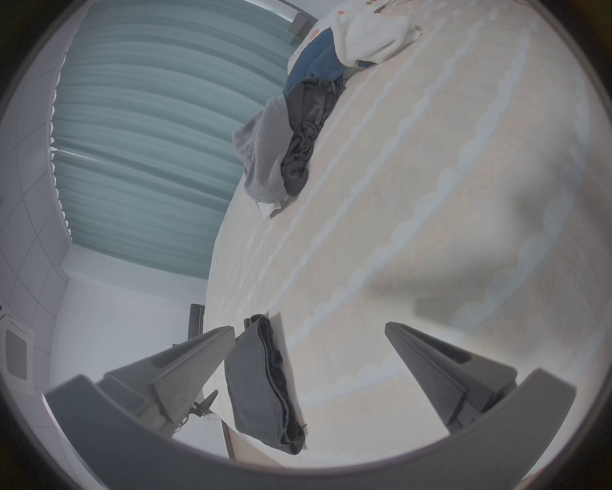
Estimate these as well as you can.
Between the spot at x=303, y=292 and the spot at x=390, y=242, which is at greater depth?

The spot at x=303, y=292.

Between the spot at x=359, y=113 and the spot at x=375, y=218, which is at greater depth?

The spot at x=359, y=113.

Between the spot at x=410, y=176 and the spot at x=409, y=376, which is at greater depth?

The spot at x=410, y=176.

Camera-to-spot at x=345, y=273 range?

About 16.1 cm.

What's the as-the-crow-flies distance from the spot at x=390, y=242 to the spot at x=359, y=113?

About 20.5 cm.

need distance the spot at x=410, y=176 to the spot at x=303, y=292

About 17.5 cm.

